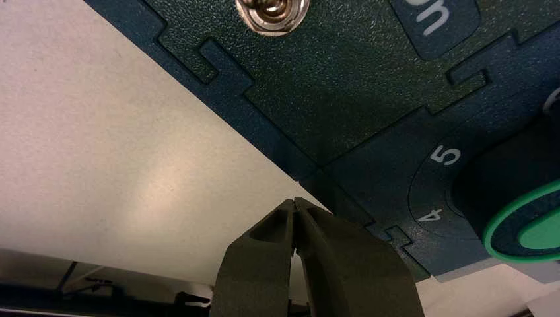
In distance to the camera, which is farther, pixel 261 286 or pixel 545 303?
pixel 545 303

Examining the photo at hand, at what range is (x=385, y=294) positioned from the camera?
0.229 feet

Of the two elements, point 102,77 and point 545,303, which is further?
point 545,303

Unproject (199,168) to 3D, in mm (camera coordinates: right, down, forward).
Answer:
(-60, 9, 211)

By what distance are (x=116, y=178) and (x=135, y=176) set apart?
16 millimetres

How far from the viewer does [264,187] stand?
22.5cm

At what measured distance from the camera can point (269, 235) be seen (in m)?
0.093

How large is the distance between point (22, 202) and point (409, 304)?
0.292 m

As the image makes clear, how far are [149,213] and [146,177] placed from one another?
4.3 centimetres

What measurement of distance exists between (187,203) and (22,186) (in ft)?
0.415

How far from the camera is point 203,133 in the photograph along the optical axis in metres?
0.191

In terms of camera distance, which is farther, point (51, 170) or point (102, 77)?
point (51, 170)

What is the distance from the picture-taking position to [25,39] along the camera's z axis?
151mm

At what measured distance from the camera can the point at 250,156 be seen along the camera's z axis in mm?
205

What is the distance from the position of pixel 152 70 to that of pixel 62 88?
58 mm

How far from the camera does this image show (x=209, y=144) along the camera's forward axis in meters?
0.198

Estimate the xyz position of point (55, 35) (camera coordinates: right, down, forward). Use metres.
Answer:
(-0.120, -0.066, 0.150)

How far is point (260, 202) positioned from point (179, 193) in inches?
2.62

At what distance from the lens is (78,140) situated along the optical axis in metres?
0.193

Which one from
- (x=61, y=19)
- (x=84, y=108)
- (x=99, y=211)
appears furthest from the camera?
(x=99, y=211)

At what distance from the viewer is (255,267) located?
0.239 feet

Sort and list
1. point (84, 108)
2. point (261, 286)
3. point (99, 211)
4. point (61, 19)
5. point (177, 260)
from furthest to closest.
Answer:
point (177, 260)
point (99, 211)
point (84, 108)
point (61, 19)
point (261, 286)

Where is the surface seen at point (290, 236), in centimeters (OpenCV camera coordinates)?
(0.4, 2.6, 9.3)
